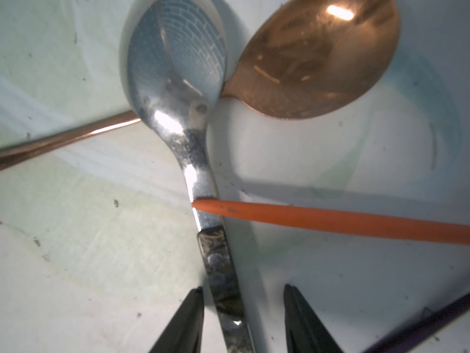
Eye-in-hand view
[request] Sideways and up-down adjustment to point the claw at the silver spoon at (174, 64)?
[reply] 2.4 cm to the left, 9.1 cm up.
[request] What is the depth gap between the gripper fingertips and the copper spoon at (316, 55), along the approach direction only?
[reply] 2.0 cm.
[request] Is the target, the copper spoon at (316, 55), left or right of where the fingers are?
[reply] Right.
